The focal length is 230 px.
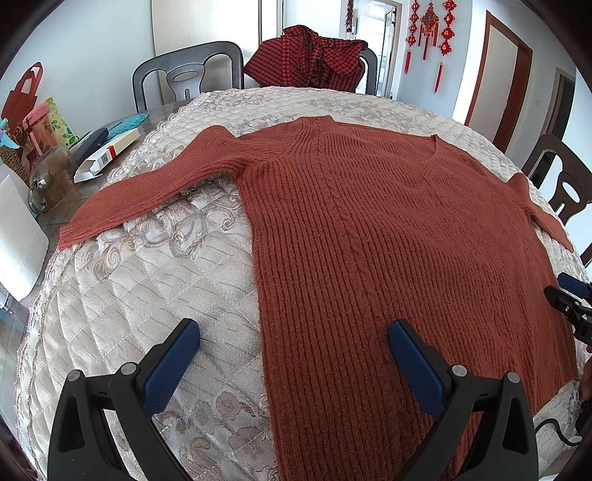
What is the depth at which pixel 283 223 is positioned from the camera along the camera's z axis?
0.472 ft

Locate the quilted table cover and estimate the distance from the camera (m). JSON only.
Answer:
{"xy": [122, 307], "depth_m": 0.111}

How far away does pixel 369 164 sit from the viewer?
0.20m

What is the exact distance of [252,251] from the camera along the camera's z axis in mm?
134

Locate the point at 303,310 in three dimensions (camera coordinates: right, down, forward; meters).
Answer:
(0.006, 0.028, 0.110)

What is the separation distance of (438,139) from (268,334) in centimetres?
36.9

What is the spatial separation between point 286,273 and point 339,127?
23.3cm

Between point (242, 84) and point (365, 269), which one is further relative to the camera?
point (242, 84)

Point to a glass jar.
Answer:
[48,184]

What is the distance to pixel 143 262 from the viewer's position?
0.13m

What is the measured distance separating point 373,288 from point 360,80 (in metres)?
0.81

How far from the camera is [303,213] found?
0.15 meters

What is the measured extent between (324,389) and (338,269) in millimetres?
64

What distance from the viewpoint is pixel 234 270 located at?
0.432ft

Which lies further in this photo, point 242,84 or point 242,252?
point 242,84

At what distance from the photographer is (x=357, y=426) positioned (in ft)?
0.25

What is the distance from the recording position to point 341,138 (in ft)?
0.74

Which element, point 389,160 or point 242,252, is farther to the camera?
point 389,160

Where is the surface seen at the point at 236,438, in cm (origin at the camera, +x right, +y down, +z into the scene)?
(-2.5, 8.2, 7.5)
